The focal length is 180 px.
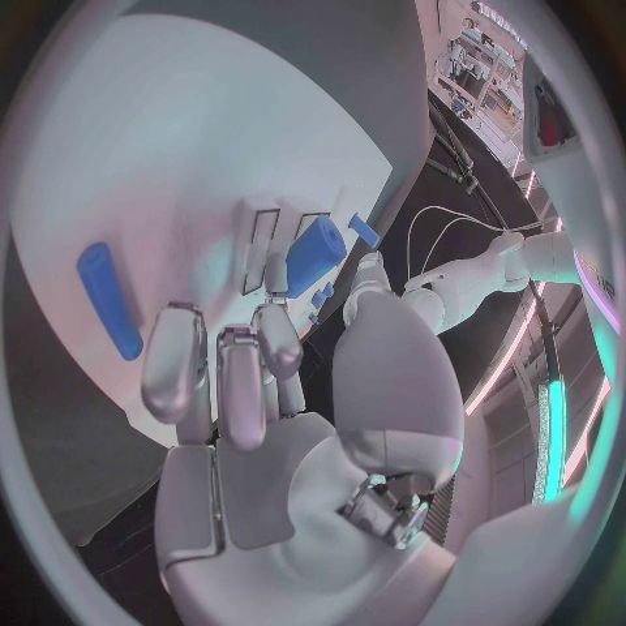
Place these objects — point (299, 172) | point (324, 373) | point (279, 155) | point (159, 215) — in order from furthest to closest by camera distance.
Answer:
1. point (324, 373)
2. point (299, 172)
3. point (279, 155)
4. point (159, 215)

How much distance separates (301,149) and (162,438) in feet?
0.848

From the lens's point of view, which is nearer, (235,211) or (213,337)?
(235,211)

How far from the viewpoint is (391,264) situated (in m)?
0.689

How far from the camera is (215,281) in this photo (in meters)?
0.109

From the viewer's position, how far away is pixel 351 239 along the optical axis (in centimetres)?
28.8

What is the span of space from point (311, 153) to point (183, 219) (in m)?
0.089

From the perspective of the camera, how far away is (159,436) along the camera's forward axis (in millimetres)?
134

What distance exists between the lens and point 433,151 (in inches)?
18.29

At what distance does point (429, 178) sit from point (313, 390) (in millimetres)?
996

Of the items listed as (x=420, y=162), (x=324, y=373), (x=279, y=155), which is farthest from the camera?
(x=324, y=373)

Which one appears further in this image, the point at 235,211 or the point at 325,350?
the point at 325,350

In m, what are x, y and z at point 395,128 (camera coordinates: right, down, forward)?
(0.119, -0.198, 0.170)

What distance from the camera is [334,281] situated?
14.80 inches

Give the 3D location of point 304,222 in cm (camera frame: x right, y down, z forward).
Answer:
(-0.2, -5.2, 12.2)

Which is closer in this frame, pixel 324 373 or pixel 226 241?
pixel 226 241

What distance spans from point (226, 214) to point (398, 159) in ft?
1.033

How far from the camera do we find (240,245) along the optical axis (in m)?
0.104

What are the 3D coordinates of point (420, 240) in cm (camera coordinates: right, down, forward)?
(44.7, -22.7, 59.1)

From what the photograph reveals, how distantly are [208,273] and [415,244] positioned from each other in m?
0.735

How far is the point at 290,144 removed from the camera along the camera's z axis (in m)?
0.088

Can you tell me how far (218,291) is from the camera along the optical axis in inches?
4.61

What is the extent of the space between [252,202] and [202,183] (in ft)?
0.101
